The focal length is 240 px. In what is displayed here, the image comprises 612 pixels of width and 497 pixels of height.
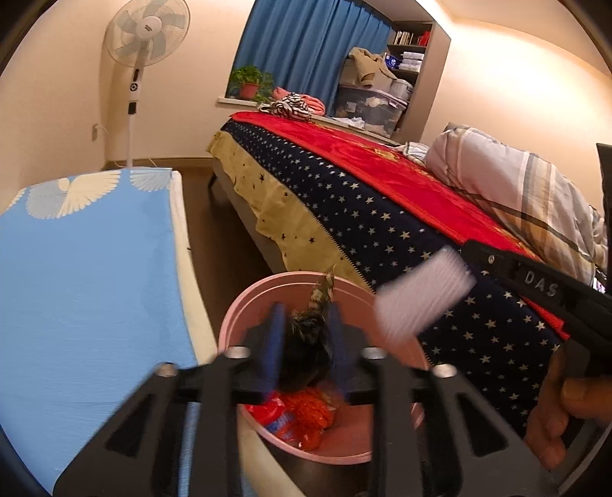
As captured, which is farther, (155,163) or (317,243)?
(155,163)

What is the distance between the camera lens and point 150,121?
41.27 inches

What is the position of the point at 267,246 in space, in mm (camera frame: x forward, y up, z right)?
(607, 8, -101)

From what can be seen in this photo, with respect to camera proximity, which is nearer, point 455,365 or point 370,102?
point 455,365

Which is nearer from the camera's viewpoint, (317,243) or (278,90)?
(317,243)

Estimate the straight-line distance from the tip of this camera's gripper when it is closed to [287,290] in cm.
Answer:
18.6

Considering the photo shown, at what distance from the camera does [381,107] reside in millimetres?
1906

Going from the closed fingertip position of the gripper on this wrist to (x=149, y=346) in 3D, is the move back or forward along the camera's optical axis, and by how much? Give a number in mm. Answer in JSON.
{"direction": "forward", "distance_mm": 29}

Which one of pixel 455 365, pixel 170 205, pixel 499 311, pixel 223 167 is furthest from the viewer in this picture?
pixel 223 167

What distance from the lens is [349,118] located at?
214.5cm

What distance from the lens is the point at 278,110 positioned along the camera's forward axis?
0.855m

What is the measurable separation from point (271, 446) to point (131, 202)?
0.407 metres

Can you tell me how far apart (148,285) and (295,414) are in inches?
12.02

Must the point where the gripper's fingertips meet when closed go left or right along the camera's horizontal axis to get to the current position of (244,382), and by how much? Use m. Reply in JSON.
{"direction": "left", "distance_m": 0.020}

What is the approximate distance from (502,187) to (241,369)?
0.656m

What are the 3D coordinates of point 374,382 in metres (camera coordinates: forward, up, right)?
(0.065, -0.043, 0.022)

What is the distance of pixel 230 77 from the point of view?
131.1cm

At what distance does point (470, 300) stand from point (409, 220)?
5.21 inches

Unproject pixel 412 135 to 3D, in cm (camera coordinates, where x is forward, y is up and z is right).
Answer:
(221.1, 127.1, 118.3)

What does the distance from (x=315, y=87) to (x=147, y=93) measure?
169.8cm

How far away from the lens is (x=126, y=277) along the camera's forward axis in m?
0.208

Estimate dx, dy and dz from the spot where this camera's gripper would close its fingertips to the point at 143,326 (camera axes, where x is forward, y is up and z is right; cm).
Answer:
(4.2, -3.6, -15.1)

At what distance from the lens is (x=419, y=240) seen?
0.278m

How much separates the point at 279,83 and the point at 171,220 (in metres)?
2.179

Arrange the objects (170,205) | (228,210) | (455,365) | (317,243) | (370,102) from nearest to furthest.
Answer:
(455,365) < (170,205) < (317,243) < (228,210) < (370,102)

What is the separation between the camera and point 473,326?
0.217 metres

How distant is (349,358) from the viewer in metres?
0.076
